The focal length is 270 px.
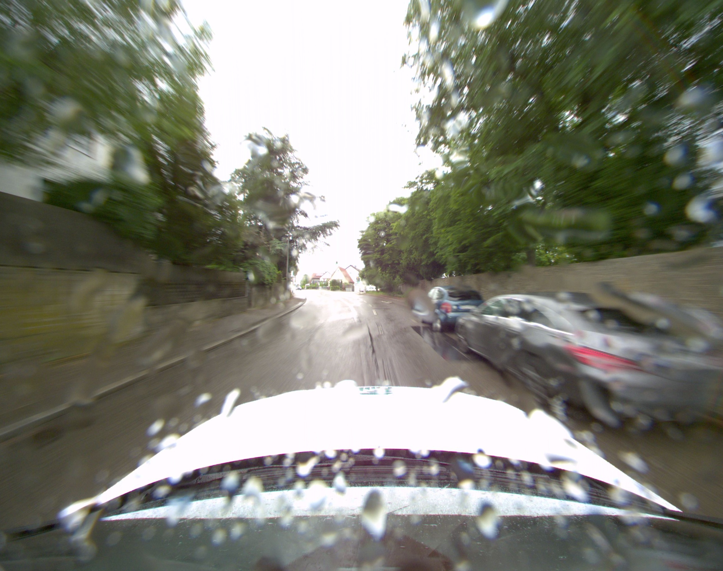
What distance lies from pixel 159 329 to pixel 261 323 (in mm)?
3552

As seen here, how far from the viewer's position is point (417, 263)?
110ft

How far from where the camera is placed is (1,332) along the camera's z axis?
438cm

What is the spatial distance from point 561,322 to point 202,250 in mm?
10237

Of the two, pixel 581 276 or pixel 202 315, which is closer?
pixel 581 276

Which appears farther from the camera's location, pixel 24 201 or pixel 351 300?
pixel 351 300

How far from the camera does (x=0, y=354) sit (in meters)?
4.32

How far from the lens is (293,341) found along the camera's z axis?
775 centimetres

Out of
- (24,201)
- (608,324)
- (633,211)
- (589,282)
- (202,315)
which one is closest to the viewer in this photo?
(608,324)

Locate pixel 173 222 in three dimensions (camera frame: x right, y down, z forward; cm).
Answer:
(-664, -211, 932)

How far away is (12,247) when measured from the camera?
4617 mm

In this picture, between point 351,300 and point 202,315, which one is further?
point 351,300

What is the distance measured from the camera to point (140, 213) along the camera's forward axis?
6825 mm

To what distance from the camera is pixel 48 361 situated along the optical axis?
4.99m

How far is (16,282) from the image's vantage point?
463 centimetres

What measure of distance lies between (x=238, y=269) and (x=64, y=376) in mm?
12179

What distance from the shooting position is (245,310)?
14.4 meters

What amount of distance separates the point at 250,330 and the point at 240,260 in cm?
849

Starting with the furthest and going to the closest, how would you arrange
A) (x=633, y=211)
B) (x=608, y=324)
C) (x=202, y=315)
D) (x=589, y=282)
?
(x=202, y=315) → (x=589, y=282) → (x=633, y=211) → (x=608, y=324)

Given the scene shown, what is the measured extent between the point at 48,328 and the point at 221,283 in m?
6.82

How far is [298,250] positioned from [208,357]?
2511 centimetres

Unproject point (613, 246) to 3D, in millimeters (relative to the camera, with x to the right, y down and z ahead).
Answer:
(6342, -959, 6941)

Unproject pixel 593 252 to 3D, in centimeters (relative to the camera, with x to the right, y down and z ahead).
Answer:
(620, -85, 740)
